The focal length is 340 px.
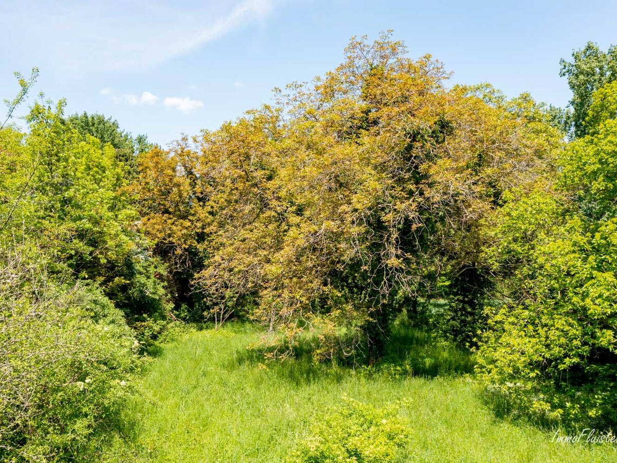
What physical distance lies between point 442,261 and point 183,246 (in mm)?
12045

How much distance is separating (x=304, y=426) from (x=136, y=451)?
9.82ft

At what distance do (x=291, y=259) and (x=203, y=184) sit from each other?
9.72 m

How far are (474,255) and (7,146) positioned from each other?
16179 millimetres

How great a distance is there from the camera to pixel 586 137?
7788 millimetres

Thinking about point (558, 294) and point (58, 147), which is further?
point (58, 147)

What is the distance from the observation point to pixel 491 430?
20.5 ft

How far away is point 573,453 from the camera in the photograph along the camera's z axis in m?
5.37

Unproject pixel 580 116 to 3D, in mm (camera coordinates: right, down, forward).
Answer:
(14686, -6204, 18197)

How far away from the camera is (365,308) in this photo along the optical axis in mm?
9820

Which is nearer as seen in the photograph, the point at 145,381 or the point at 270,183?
the point at 145,381

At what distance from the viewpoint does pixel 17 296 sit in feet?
20.8

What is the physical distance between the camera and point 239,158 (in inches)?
549

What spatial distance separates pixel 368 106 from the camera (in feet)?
34.1

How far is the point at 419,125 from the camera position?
8834 millimetres

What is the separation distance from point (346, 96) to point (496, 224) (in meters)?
6.06

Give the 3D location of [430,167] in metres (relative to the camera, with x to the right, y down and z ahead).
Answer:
(3.19, -1.68, 8.86)

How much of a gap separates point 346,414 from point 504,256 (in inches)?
218

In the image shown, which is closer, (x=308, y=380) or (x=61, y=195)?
(x=308, y=380)

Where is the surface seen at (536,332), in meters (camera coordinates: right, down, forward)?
(4.88, 2.15, 7.25)

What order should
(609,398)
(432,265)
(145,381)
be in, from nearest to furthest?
(609,398) < (145,381) < (432,265)

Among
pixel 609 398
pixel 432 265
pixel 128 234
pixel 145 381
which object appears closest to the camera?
pixel 609 398

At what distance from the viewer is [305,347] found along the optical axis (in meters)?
12.0
